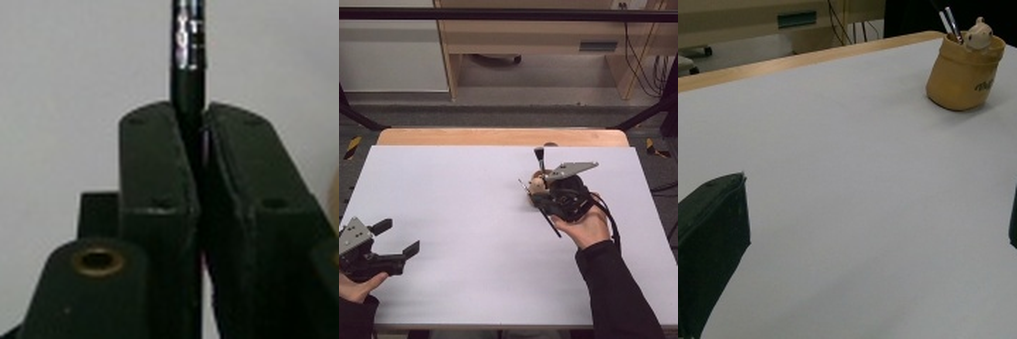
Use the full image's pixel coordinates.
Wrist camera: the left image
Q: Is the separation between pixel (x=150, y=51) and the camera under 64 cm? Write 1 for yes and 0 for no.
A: 1
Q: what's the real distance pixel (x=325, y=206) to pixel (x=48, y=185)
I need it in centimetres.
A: roughly 11.1 cm
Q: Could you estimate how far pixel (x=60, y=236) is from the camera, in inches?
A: roughly 10.0 in
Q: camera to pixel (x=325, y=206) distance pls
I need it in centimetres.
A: roughly 26.0 cm
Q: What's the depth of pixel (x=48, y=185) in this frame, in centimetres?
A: roughly 26.4 cm
